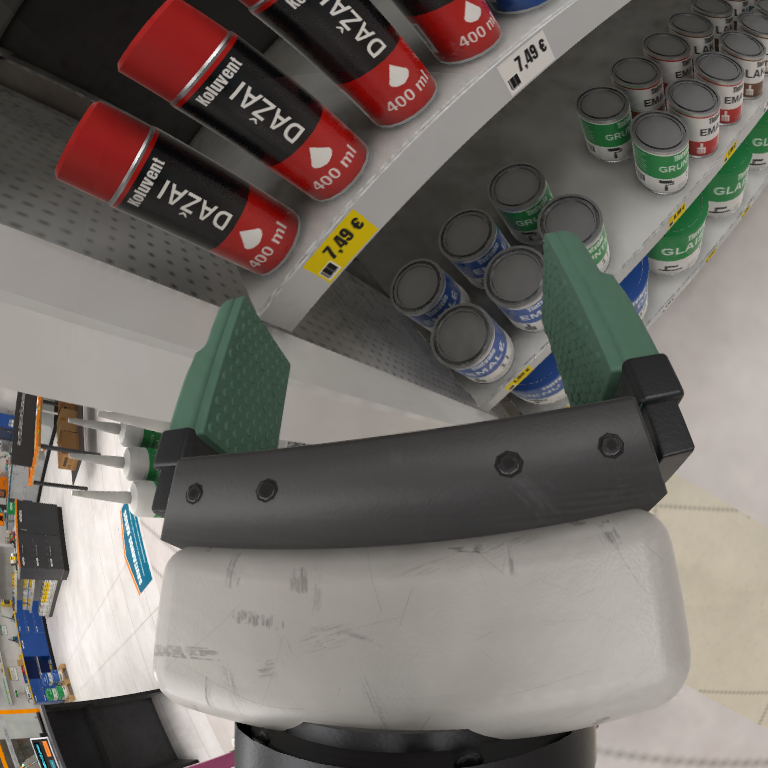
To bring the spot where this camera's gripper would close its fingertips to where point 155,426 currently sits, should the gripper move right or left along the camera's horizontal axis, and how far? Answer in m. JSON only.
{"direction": "left", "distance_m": 0.239}

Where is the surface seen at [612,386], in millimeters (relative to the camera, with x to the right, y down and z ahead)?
(50, 1, 78)

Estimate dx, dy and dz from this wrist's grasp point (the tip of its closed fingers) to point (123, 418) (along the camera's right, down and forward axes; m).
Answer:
(-0.262, 0.060, 0.205)

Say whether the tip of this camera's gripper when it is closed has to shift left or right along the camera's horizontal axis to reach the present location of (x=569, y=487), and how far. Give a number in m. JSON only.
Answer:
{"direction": "right", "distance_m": 0.024}

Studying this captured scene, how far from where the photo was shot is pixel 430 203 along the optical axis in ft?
2.922

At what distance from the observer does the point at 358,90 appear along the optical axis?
0.788ft

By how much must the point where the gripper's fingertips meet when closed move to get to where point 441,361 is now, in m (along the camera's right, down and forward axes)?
(0.088, -0.011, 0.517)

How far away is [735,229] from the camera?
0.914 metres

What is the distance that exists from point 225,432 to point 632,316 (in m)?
0.107

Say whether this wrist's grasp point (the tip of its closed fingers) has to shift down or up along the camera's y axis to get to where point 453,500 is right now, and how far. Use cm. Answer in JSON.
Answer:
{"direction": "down", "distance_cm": 4.4}

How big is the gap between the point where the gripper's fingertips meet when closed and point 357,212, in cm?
19.8

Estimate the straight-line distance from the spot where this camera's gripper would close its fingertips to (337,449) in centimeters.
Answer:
7.0

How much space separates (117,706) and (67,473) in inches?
164.79

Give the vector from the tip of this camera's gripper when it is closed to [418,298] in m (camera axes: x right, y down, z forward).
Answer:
(0.057, -0.127, 0.573)

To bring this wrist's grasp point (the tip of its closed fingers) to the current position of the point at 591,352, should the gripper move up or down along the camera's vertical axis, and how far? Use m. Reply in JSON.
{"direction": "down", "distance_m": 0.019}

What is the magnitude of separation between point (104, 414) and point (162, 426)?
65 mm

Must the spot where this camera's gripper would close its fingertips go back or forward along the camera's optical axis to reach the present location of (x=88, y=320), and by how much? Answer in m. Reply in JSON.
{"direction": "forward", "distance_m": 0.048}

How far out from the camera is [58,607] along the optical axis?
5068mm

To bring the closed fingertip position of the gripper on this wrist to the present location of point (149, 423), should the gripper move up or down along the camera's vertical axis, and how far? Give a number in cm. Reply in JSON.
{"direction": "down", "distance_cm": 6.6}

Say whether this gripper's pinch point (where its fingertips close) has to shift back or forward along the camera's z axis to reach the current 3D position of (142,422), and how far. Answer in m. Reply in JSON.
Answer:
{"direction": "forward", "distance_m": 0.221}
